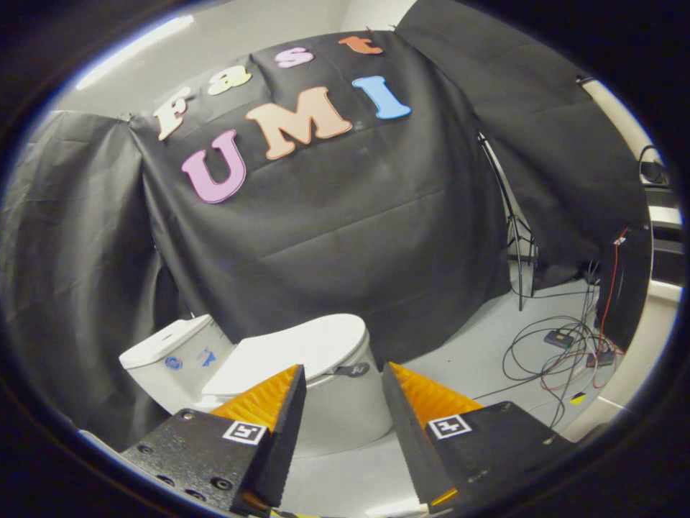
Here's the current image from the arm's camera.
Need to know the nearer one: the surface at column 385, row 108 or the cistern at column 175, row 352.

The cistern at column 175, row 352

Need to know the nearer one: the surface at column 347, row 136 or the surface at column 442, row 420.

The surface at column 442, row 420

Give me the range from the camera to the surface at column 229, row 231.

Around 79.4 centimetres

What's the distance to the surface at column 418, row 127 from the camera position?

Around 72.5 centimetres

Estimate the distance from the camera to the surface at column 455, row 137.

Around 72.7 centimetres

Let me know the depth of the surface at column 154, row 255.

Around 66.2 centimetres

